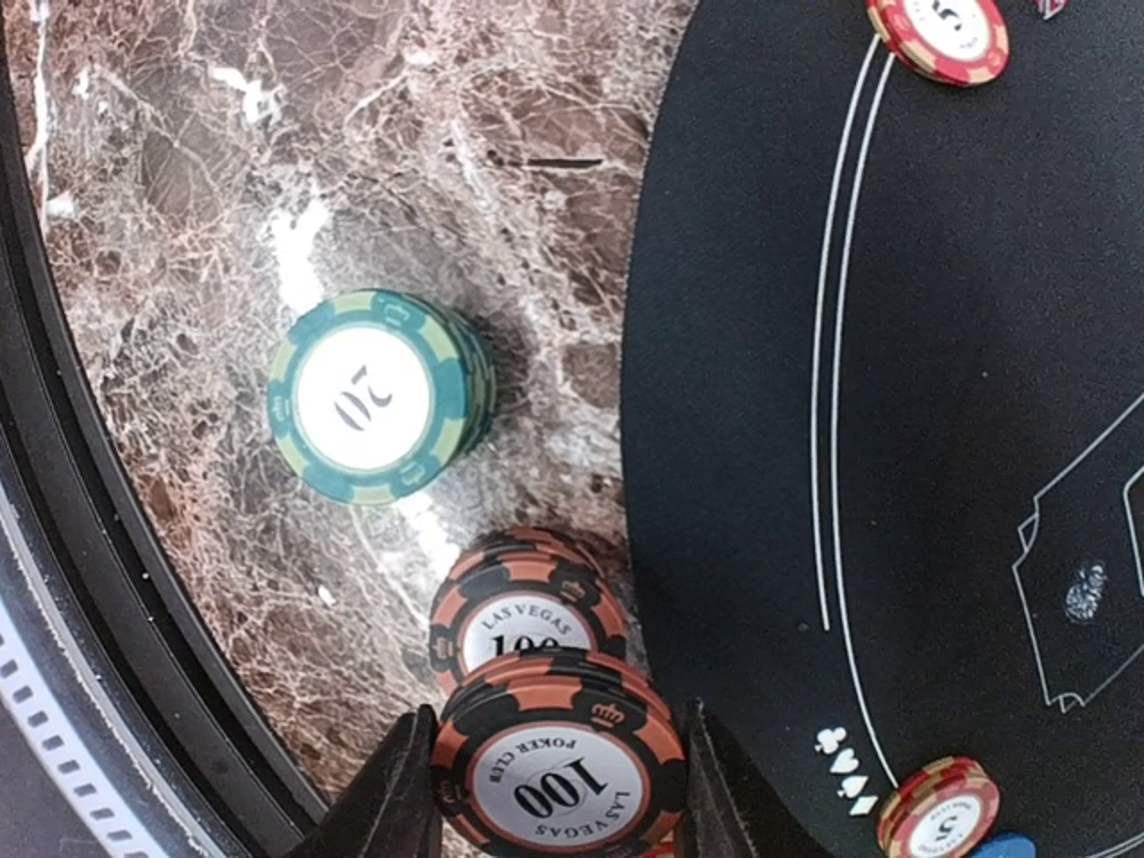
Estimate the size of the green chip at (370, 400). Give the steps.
Actual size ≈ 3.9 cm
Endpoints: (370, 292), (370, 503)
Size in the image = 503 - 292 = 211 px
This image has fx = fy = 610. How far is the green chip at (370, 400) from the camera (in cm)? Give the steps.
Depth = focal length · actual size / size in the image = 610 · 3.9 / 211 = 11.3 cm
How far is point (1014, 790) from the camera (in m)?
0.142
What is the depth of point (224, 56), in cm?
13.1
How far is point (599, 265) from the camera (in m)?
0.133
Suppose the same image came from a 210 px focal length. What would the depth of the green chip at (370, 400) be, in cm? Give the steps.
Depth = focal length · actual size / size in the image = 210 · 3.9 / 211 = 3.9 cm
